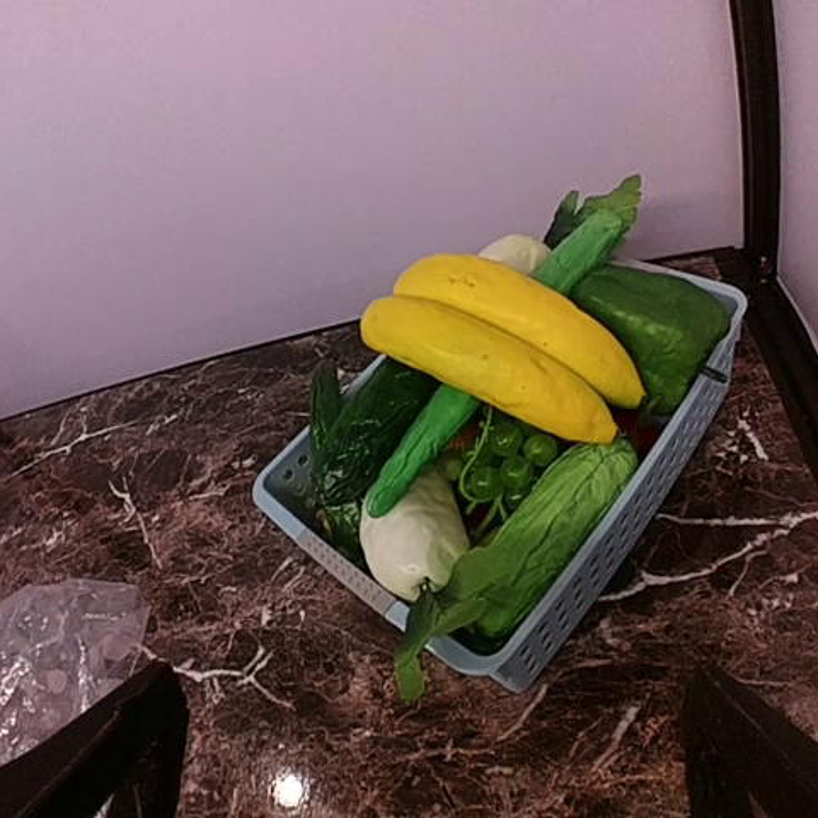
gripper pushed 450 millimeters where it points... still short of the blue-grey slatted basket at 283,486? Yes or no? No.
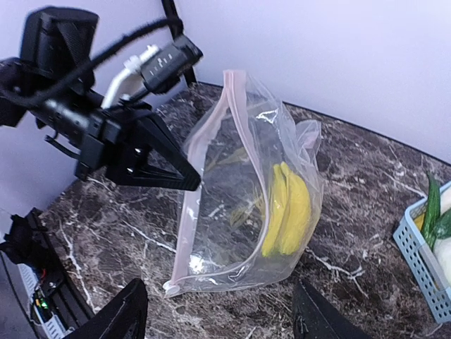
gripper pushed 80 millimeters where it points... still short of the basket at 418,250? Yes or no? Yes.
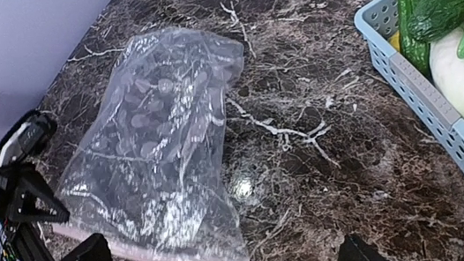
gripper pushed 400 millimeters where it points... still short of the basket at 376,20? Yes or no? No.
